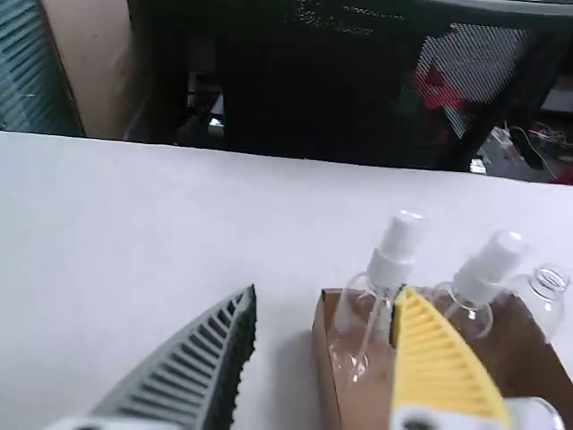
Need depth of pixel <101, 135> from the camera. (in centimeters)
114.0 centimeters

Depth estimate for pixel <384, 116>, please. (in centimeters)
66.8 centimeters

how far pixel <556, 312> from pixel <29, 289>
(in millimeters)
380 millimeters

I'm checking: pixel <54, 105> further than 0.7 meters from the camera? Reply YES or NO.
YES

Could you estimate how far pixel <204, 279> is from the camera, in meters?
0.348 meters

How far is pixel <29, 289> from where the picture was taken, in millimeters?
324 millimeters

